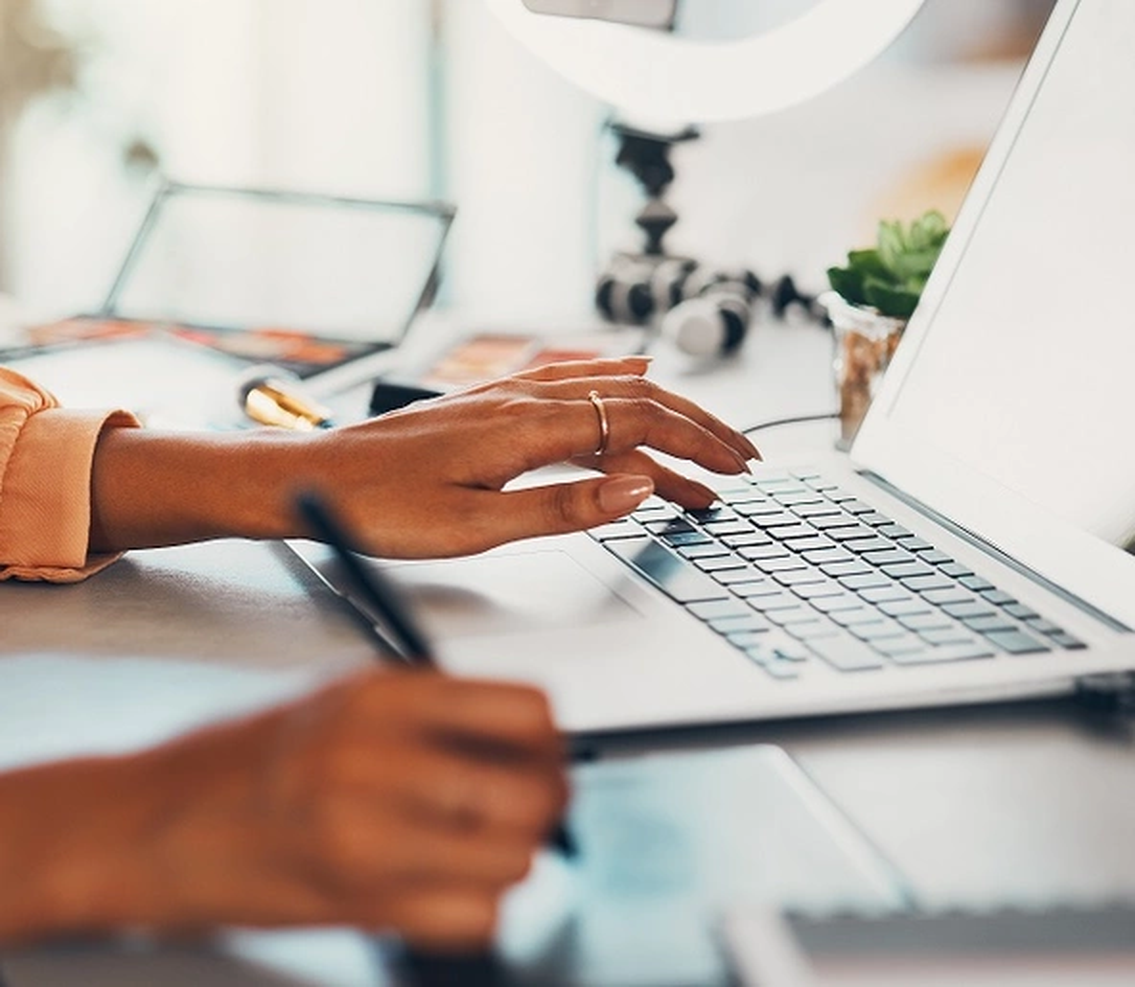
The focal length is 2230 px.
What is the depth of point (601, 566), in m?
0.82
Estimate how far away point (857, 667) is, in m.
0.72
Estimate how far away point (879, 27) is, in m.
1.00
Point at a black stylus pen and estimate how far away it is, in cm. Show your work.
Position in the image: (388, 608)
Endpoints: (303, 493), (572, 857)
Apparent size = √((572 - 303)² + (857 - 493)²) = 453 px
Real size ≈ 11.8 cm
Depth = focal length × real size / apparent size = 2230 × 11.8 / 453 = 58.1 cm
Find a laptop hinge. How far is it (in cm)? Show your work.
Position in the image: (997, 554)
Endpoints: (857, 470), (1130, 633)
Apparent size = √((1130 - 857)² + (633 - 470)²) = 318 px
Real size ≈ 11.2 cm
Depth = focal length × real size / apparent size = 2230 × 11.2 / 318 = 78.5 cm
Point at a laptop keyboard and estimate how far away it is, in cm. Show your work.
Position in the image: (825, 581)
Endpoints: (595, 531), (1082, 646)
Apparent size = √((1082 - 595)² + (646 - 531)²) = 500 px
Real size ≈ 17.9 cm
Depth = focal length × real size / apparent size = 2230 × 17.9 / 500 = 79.8 cm
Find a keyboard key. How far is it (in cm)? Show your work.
Position in the image: (666, 570)
Endpoints: (604, 543), (719, 598)
Apparent size = √((719 - 604)² + (598 - 543)²) = 127 px
Real size ≈ 4.7 cm
Depth = focal length × real size / apparent size = 2230 × 4.7 / 127 = 82.5 cm
